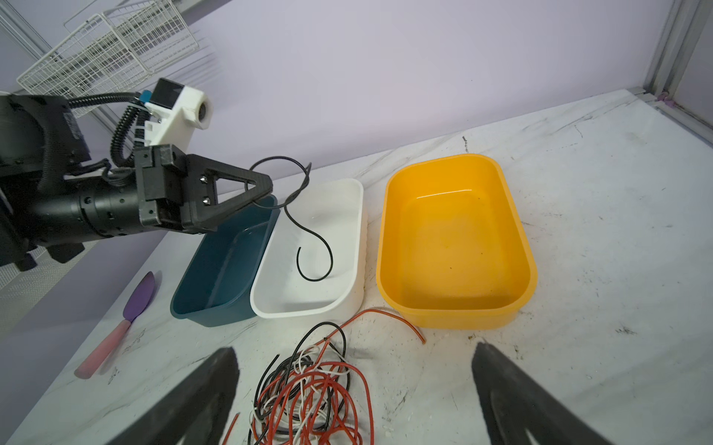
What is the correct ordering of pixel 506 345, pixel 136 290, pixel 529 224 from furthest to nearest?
1. pixel 136 290
2. pixel 529 224
3. pixel 506 345

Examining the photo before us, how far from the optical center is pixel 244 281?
1.549 ft

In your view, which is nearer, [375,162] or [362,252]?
[362,252]

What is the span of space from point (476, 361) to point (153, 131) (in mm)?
315

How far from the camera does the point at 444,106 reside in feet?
1.774

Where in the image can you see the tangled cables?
(308, 385)

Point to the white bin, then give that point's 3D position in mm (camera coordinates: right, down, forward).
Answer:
[357,247], at (6, 41, 341)

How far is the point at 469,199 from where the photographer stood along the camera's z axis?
1.333 ft

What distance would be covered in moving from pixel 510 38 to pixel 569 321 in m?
0.445

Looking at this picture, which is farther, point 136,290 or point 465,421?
point 136,290

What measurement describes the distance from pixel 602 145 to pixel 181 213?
57.9 cm

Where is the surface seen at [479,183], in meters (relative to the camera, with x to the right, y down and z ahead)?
(0.200, -0.047, 0.395)

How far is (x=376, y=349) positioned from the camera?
0.311 m

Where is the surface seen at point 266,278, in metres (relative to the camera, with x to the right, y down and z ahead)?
(-0.132, 0.092, 0.386)

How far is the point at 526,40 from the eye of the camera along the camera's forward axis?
44.7cm

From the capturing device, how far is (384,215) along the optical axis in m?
0.361

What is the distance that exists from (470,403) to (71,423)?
61.0 centimetres

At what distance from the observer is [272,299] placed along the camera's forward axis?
381 millimetres

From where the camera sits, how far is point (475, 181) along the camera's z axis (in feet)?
1.310
